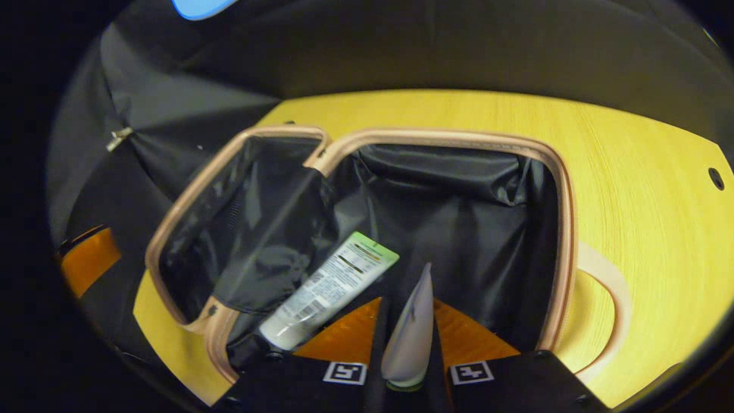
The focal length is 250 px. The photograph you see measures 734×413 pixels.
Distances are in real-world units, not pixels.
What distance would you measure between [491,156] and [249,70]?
0.51 meters

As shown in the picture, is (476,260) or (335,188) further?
(335,188)

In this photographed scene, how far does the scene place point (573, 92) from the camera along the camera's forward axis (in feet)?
0.76

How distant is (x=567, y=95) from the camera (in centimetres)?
24.5

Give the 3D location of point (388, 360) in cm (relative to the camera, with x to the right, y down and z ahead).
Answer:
(0.6, 7.2, 8.1)

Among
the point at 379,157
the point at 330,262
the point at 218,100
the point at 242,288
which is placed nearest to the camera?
the point at 242,288

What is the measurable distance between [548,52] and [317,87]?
43.3 centimetres

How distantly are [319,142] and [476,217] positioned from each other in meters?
0.19

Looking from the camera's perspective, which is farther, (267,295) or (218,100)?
(218,100)

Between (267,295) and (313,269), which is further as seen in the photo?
(313,269)

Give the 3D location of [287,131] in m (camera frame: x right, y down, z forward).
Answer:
(-0.109, -0.110, 0.298)

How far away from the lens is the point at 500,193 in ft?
0.64

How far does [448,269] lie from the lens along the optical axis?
0.617 ft

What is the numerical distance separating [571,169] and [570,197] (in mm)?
145

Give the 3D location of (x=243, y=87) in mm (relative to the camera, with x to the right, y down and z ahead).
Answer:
(-306, -307, 457)

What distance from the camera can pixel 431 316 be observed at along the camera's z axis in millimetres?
114

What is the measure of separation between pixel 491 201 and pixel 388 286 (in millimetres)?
127

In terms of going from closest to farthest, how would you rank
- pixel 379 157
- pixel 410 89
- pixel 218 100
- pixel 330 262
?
pixel 330 262, pixel 379 157, pixel 410 89, pixel 218 100

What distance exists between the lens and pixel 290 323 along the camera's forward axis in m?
0.18

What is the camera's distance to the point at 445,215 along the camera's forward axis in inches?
8.68

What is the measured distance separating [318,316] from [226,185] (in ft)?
0.81

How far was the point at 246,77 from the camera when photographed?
1.381 feet

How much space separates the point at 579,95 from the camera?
9.06 inches
